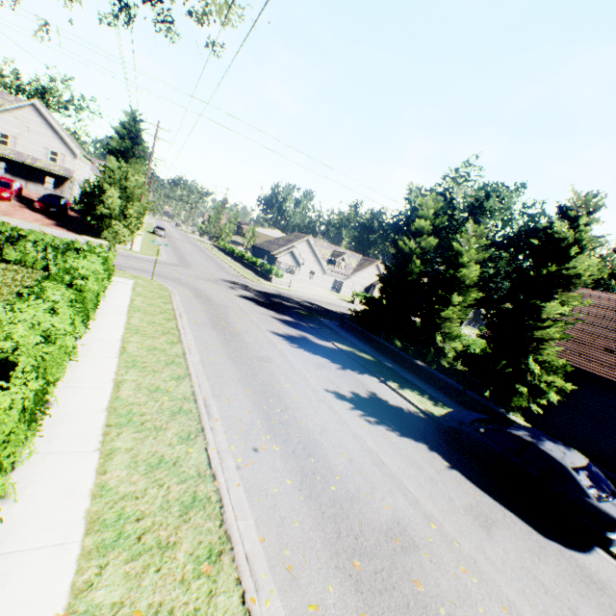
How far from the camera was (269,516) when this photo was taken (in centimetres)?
547

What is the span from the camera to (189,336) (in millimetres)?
12617

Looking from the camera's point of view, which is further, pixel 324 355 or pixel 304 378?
pixel 324 355

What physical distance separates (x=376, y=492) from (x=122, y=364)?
7.45 meters

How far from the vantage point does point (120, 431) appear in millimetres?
6172

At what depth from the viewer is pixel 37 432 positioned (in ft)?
18.1

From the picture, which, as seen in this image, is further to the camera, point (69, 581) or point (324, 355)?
point (324, 355)

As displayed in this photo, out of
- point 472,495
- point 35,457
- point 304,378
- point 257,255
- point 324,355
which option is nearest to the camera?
point 35,457

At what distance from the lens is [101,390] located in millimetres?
7270

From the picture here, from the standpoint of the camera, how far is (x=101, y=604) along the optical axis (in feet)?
11.5

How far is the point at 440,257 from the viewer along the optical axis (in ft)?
88.8

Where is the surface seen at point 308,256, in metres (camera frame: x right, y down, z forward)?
(0.08, -8.36, 50.03)

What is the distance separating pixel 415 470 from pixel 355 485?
2.28m

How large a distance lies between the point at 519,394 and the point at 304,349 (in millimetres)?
9633

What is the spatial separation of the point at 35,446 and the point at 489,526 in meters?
9.33

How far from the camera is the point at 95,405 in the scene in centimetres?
670

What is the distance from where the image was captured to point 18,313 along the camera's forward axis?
6.17 m

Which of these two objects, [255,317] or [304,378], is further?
[255,317]

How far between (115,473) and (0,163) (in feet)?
191

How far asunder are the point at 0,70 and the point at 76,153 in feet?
122

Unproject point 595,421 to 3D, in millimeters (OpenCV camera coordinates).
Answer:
(12702, 5000, 13617)

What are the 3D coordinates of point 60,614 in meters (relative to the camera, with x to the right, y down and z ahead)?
(-2.67, 3.30, 3.32)

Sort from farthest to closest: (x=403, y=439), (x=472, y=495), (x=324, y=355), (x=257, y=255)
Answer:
1. (x=257, y=255)
2. (x=324, y=355)
3. (x=403, y=439)
4. (x=472, y=495)
